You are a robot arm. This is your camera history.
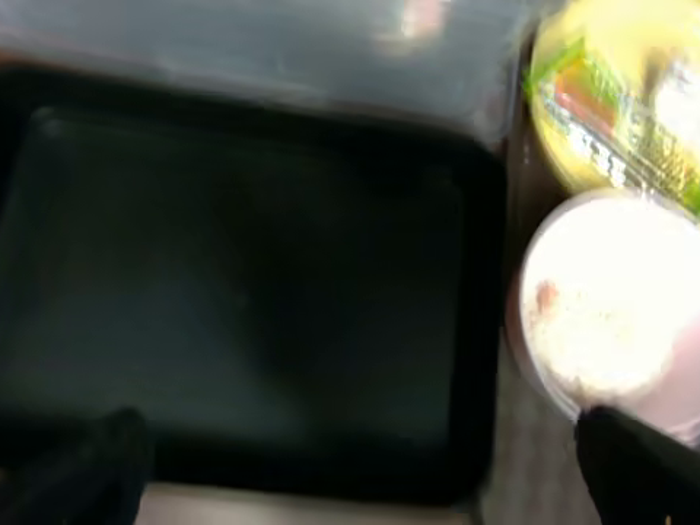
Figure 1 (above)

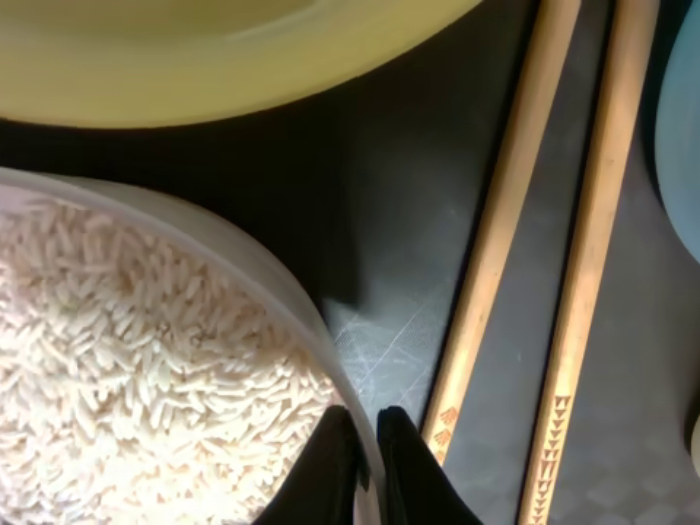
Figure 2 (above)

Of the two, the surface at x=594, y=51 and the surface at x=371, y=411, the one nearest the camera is the surface at x=594, y=51.
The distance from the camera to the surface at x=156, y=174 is 10 cm.
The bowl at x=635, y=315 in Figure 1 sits 27 cm from the camera.
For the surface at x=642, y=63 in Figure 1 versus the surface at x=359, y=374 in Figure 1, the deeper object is the surface at x=642, y=63 in Figure 1.
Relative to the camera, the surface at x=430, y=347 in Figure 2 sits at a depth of 12 cm.
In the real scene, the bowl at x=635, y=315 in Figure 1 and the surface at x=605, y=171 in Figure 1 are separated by 9 cm, point to point.
